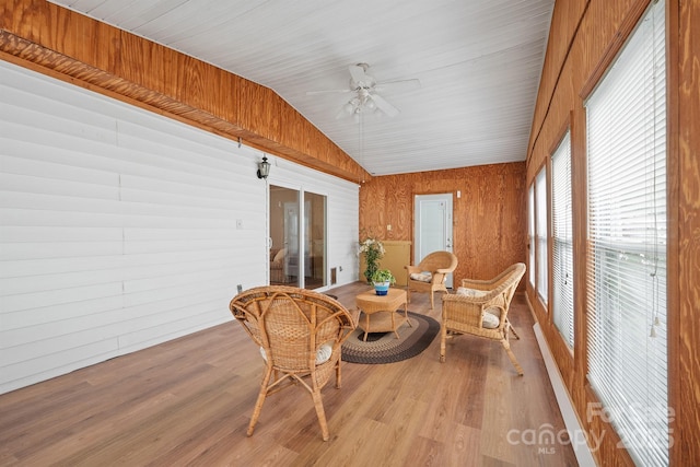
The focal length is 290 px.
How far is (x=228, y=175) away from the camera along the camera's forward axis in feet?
13.3

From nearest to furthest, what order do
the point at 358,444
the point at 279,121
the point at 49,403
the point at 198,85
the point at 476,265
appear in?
the point at 358,444 < the point at 49,403 < the point at 198,85 < the point at 279,121 < the point at 476,265

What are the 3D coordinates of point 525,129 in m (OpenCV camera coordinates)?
(2.75, -1.63, 4.60)

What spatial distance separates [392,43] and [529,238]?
377cm

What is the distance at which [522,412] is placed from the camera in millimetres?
1997

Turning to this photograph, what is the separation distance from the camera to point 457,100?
12.7 feet

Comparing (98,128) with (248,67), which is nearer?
(98,128)

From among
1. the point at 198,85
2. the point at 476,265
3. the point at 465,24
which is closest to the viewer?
the point at 465,24

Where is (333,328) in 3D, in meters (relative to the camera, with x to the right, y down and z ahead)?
(-0.11, 0.61, 1.87)

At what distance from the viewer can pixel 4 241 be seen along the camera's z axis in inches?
89.4

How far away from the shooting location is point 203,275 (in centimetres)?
375

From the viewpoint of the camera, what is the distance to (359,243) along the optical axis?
7.31 m

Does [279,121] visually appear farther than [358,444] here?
Yes

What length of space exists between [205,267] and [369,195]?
177 inches

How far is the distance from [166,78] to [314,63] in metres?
1.48

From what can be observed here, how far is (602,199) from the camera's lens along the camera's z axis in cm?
147

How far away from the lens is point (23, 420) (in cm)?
196

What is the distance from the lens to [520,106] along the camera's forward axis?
396 centimetres

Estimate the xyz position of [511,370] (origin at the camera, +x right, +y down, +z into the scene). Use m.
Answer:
(1.43, 1.21, 2.59)

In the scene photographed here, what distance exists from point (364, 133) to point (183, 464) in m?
4.80

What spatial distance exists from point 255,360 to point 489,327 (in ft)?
7.26

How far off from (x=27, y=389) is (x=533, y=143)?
613 centimetres

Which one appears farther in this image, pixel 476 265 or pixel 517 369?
pixel 476 265
